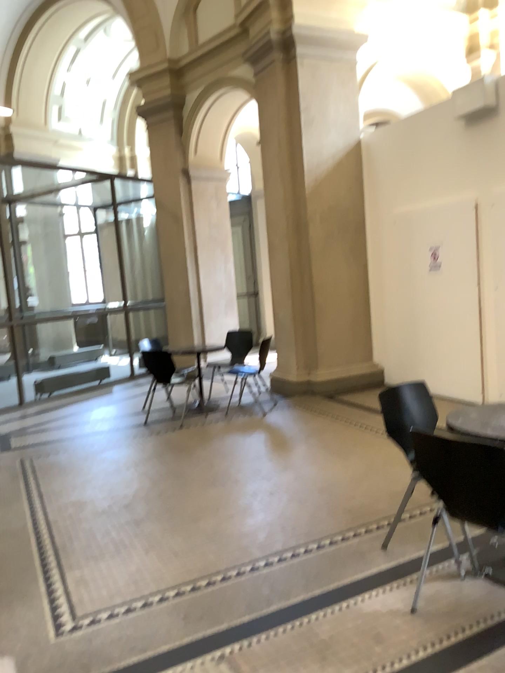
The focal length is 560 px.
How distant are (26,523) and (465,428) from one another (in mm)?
2774

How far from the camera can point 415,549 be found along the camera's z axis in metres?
2.86

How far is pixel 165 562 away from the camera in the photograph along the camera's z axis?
2.97 meters

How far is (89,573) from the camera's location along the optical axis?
291 cm

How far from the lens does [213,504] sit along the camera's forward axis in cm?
368

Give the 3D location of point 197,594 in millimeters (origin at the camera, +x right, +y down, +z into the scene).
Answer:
(-268, 1236, 2656)

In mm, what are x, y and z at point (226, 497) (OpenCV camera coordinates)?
(-186, 1105, 3799)

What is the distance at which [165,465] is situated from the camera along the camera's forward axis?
14.9ft

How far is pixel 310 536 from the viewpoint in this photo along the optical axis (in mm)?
3127

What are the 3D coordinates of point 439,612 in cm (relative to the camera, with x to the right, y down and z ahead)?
(78, 117, 235)

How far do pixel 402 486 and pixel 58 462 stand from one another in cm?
288

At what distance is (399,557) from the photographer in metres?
2.80

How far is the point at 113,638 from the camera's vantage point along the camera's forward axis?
2369 mm

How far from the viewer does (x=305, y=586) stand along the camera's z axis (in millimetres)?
2641

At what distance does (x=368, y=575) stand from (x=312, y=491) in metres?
1.11
